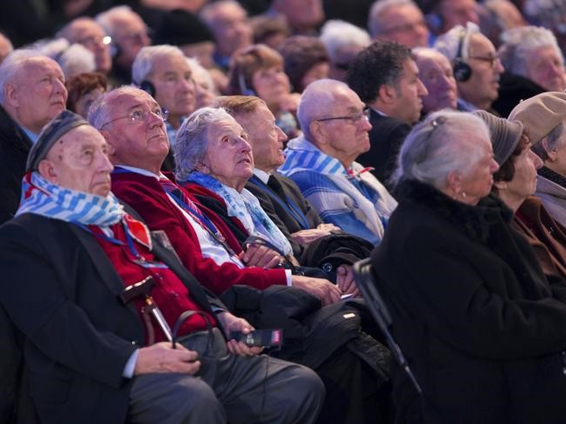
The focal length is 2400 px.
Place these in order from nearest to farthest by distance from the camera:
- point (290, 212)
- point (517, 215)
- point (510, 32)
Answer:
point (517, 215)
point (290, 212)
point (510, 32)

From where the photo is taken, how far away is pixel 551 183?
10.1 m

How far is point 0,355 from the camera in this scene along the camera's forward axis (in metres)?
8.11

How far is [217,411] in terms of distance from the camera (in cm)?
807

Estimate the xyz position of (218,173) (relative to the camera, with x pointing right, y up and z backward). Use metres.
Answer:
(-0.28, 0.17, -10.46)

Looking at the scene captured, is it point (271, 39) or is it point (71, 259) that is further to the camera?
point (271, 39)

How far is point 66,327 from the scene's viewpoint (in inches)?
311

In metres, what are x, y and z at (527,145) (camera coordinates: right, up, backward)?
(0.92, 0.25, -9.05)

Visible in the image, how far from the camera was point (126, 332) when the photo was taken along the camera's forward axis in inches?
322

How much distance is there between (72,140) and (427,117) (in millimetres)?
1252

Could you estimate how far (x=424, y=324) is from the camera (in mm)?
7955

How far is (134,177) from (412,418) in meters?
1.79

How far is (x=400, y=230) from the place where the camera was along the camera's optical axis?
7939mm

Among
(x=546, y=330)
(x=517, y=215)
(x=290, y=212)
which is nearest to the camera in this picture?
(x=546, y=330)

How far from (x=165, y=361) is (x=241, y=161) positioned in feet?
8.27

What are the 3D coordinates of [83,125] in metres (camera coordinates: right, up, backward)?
(-0.70, 0.31, -8.44)

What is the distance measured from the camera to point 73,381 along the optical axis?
8.09 metres

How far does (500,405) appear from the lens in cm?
781

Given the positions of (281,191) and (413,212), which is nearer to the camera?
(413,212)

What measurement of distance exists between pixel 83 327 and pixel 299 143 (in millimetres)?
4664

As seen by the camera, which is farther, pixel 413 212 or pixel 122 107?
pixel 122 107

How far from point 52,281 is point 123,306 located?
329mm

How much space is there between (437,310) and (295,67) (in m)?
9.07
